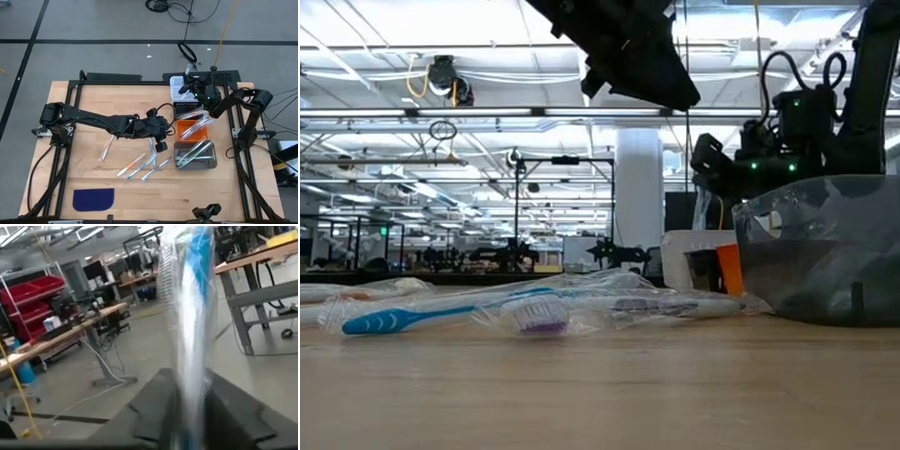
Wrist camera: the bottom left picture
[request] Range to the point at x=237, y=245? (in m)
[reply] 2.64 metres
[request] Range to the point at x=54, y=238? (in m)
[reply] 5.32 metres
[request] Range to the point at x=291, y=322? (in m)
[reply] 2.89 metres
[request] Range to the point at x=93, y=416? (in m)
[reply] 2.63 metres
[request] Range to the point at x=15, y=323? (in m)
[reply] 4.72 metres
